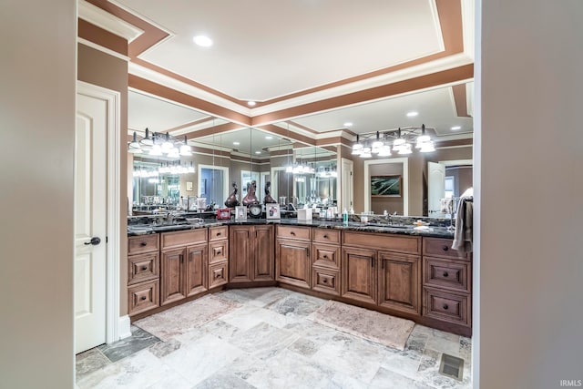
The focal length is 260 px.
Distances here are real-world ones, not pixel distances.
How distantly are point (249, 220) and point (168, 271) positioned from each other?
1311 millimetres

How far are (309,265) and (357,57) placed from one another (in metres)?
2.48

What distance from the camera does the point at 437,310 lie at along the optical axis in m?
2.45

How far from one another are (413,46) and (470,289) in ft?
7.65

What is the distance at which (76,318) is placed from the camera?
6.75 ft

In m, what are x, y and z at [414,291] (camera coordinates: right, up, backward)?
(1.22, -0.97, -2.57)

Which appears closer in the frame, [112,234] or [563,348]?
[563,348]

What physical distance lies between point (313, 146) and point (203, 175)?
1.78 metres

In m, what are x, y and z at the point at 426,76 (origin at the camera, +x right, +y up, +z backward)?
(1.52, 1.33, -2.89)

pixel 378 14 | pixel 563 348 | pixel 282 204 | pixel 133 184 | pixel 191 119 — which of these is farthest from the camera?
pixel 282 204

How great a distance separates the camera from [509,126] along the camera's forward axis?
2.55 ft

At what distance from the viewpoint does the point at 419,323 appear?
2.56 meters

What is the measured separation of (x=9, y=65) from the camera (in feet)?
2.64

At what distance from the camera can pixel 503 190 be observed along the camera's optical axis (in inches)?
31.1

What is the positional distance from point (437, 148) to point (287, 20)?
226cm

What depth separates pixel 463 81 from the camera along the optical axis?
8.84 feet

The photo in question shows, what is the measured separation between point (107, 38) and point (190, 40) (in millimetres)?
679

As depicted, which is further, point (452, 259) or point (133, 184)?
point (133, 184)

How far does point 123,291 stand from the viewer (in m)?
2.34

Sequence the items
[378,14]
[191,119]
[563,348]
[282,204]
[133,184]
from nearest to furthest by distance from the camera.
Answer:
[563,348], [378,14], [133,184], [191,119], [282,204]

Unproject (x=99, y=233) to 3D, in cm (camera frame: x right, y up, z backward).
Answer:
(-162, -33, -217)

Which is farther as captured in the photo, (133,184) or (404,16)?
(133,184)

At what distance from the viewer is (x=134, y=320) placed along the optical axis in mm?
2553
